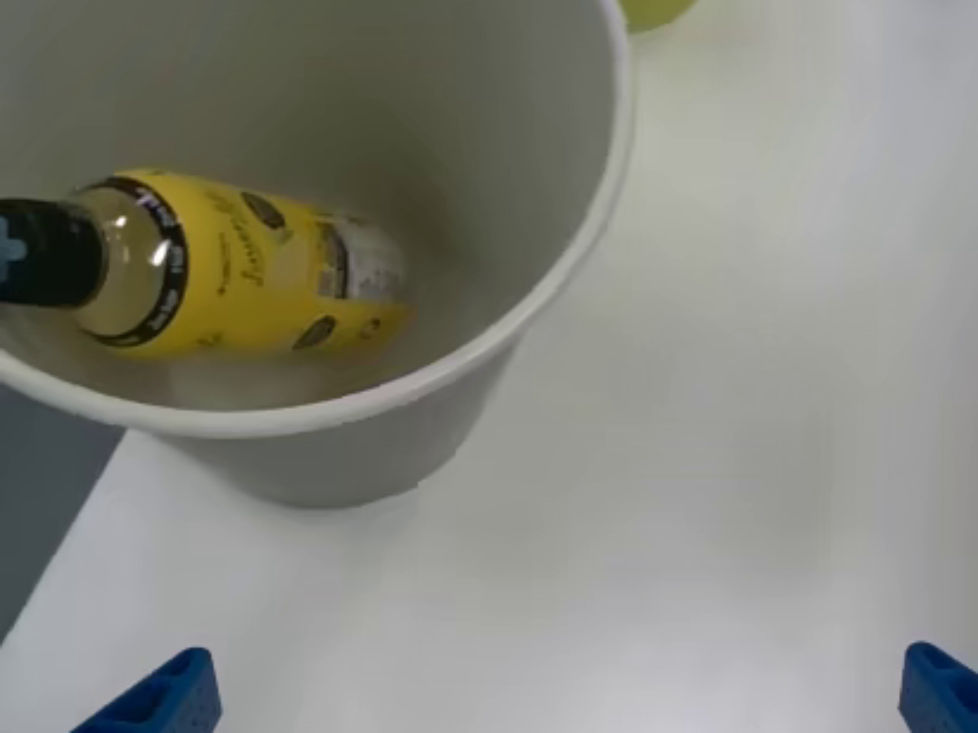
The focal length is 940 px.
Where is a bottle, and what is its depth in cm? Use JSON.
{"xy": [131, 264], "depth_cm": 28.5}
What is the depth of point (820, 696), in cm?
44.5
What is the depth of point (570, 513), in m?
0.46
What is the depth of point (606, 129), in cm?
26.4
